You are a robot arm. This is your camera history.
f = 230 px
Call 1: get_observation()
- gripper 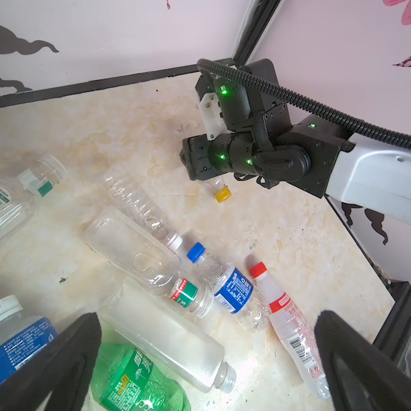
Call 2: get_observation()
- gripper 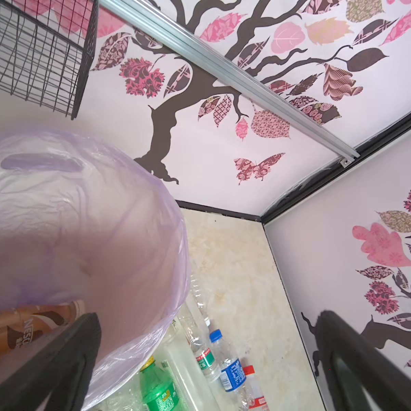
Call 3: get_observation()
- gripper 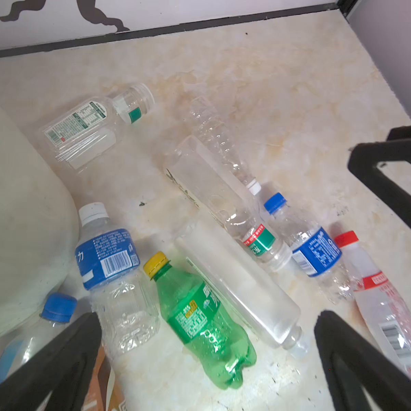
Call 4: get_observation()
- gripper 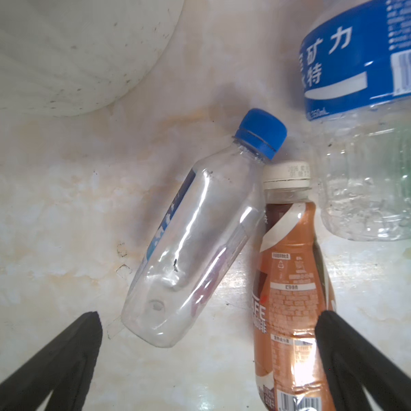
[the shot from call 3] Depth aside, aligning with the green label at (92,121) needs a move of 14.5 cm to the left and 3.5 cm up.
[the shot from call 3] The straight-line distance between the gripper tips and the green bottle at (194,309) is 17.2 cm.
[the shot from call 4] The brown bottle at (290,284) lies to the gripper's right.
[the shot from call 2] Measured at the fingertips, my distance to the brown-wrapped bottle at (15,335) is 40.5 cm.
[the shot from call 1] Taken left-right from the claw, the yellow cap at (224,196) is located 4.1 cm to the right.
